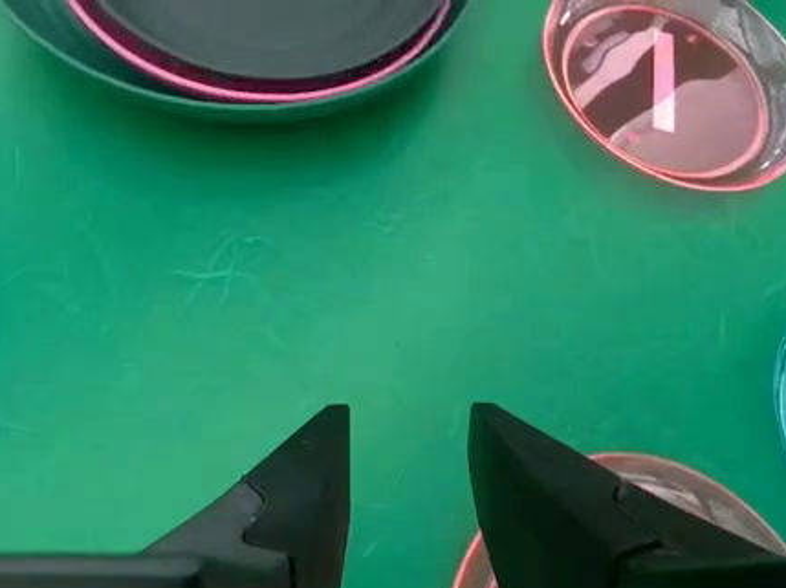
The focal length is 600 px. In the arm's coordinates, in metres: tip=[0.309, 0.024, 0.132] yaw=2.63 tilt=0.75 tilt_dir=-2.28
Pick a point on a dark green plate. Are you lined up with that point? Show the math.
Dark green plate: at (94, 61)
Going straight down, the gripper lands at: (317, 511)
Gap right in the picture ≈ -0.105 m
Gap up in the picture ≈ 0.182 m
Picture right, in the arm's axes = (cos(yaw), sin(yaw)) = (cos(2.63), sin(2.63)) = (-0.872, 0.490)
Picture up, in the arm's axes = (-sin(yaw), cos(yaw)) = (-0.490, -0.872)
Move = gap right × picture right + gap up × picture up = -0.105 × (-0.872, 0.490) + 0.182 × (-0.490, -0.872) = (0.002, -0.210) m
Goal = tip + move = (0.309, 0.024) + (0.002, -0.210) = (0.311, -0.186) m
Length of the move = √(0.002² + (-0.210)²) = 0.210 m
Lined up (within 0.02 m)? 0.210 ≥ 0.02, so no
